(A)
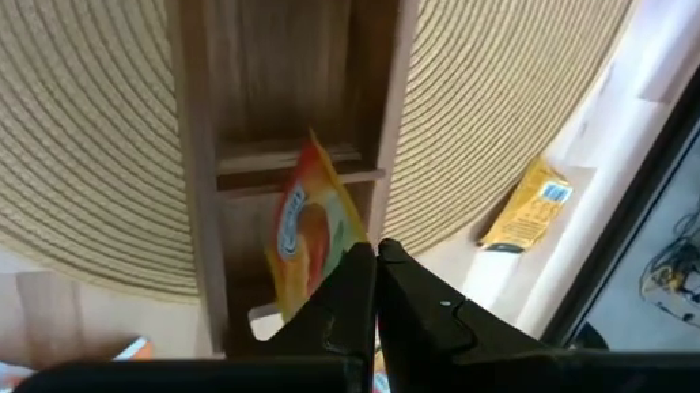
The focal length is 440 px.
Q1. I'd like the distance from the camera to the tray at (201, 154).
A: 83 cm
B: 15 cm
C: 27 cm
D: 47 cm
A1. B

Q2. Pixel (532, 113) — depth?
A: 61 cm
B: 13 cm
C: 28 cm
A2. C

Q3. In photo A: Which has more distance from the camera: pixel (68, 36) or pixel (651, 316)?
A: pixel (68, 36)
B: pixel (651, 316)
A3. B

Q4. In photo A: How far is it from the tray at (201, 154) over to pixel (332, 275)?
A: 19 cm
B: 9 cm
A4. B

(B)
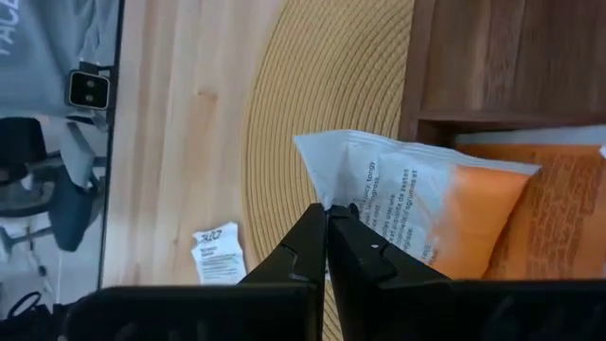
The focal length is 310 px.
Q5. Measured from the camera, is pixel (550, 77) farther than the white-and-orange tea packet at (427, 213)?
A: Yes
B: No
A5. A

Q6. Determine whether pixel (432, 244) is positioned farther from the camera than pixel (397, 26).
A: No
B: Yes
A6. A

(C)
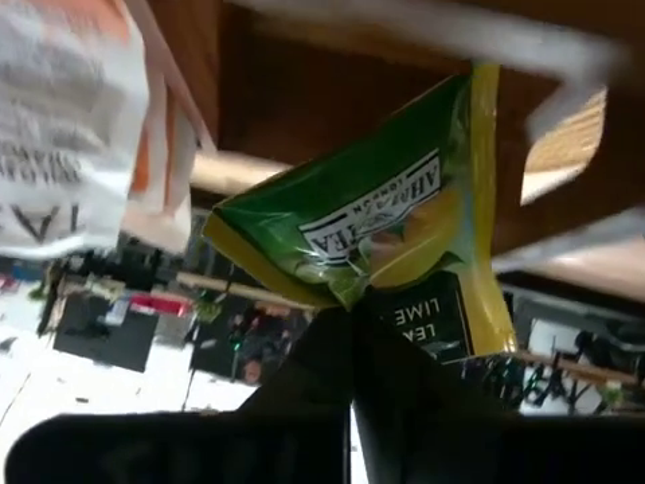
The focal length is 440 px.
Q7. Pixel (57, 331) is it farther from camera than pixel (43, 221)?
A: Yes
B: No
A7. A

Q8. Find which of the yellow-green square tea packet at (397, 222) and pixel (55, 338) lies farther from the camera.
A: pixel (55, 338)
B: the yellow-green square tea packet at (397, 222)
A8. A

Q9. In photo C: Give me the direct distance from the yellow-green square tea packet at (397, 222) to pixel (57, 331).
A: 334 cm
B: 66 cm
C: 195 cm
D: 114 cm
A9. A

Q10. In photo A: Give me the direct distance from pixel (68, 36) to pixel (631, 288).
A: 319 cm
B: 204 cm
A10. A

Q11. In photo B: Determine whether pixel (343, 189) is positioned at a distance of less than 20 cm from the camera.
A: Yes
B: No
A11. A

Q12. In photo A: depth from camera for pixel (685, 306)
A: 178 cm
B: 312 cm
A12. B

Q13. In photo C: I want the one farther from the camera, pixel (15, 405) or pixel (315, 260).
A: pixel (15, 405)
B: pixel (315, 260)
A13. A

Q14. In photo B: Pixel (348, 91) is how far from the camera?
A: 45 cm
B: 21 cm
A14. B

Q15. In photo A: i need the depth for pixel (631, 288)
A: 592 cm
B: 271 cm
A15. B

